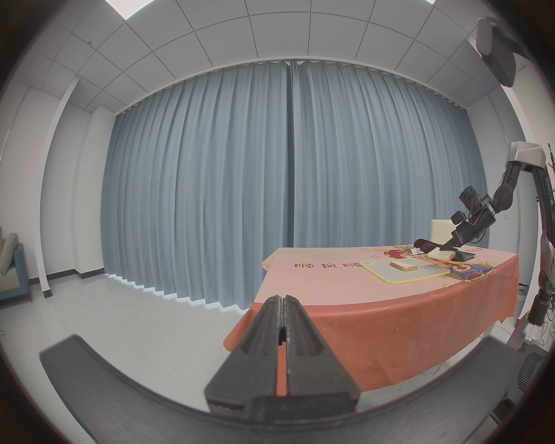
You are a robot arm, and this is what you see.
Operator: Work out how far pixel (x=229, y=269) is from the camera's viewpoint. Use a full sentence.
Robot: From the lens, pixel (x=229, y=269) is about 139 cm away.
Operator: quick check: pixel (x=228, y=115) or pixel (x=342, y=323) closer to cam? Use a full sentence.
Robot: Looking at pixel (x=228, y=115) and pixel (x=342, y=323), the camera sits closer to pixel (x=342, y=323).
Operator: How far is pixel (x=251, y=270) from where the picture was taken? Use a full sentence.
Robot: The z-distance from the camera to pixel (x=251, y=270) is 137 cm.
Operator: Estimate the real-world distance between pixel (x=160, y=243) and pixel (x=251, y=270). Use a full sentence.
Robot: Pixel (x=251, y=270) lies at a distance from pixel (x=160, y=243) of about 109 cm.
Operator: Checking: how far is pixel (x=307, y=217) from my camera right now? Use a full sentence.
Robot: From the viewpoint of this photo, pixel (x=307, y=217) is 129 cm away.
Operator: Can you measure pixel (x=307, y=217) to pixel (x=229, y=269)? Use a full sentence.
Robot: The 3D distance between pixel (x=307, y=217) and pixel (x=229, y=269) comes to 89 cm.
